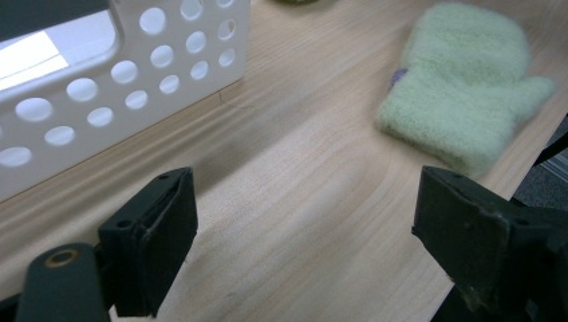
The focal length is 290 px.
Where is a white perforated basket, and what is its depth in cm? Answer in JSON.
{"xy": [121, 81], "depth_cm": 10.6}
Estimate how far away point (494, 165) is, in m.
0.153
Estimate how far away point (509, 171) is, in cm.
15.3
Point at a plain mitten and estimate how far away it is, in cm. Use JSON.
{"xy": [462, 86], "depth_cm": 16.2}
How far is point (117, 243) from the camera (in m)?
0.060
